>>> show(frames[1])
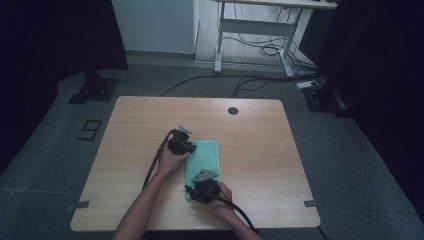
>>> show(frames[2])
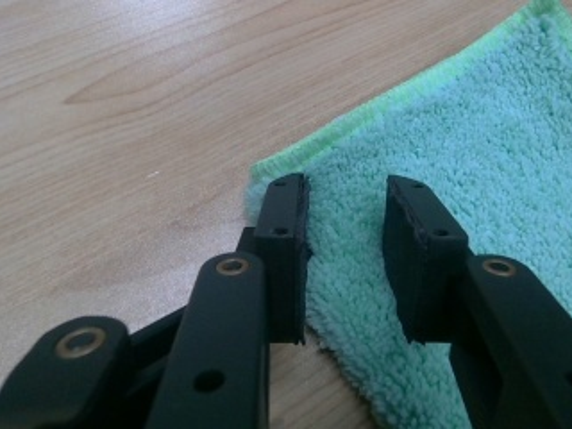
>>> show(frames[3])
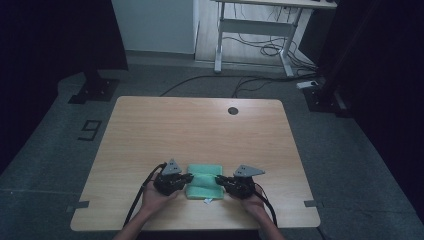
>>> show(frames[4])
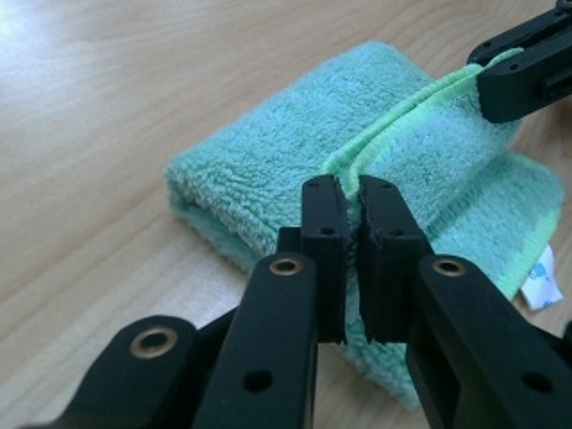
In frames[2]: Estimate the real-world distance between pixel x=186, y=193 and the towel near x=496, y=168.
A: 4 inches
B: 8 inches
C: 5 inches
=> A: 4 inches
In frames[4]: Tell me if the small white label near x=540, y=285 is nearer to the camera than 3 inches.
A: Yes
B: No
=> B: No
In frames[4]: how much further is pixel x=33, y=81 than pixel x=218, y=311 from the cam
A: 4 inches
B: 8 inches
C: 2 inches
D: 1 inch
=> C: 2 inches
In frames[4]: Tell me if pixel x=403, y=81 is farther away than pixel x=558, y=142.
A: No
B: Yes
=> A: No
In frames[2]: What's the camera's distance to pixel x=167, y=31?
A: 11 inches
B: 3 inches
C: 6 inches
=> C: 6 inches
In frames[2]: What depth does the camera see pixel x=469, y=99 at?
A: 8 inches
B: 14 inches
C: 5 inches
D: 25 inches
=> C: 5 inches
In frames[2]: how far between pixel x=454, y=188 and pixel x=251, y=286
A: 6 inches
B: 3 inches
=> B: 3 inches
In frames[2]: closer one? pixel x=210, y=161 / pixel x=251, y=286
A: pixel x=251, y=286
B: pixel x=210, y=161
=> A: pixel x=251, y=286
